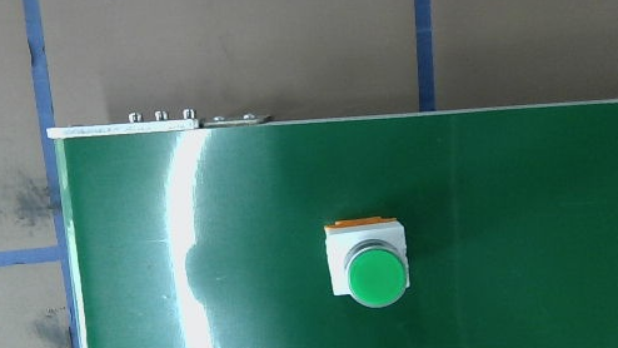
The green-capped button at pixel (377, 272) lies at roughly 10.2 in from the camera.
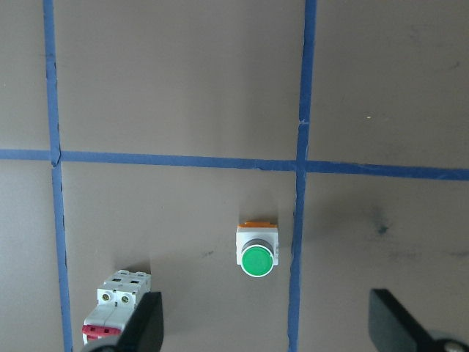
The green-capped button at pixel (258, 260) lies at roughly 10.6 in from the camera.
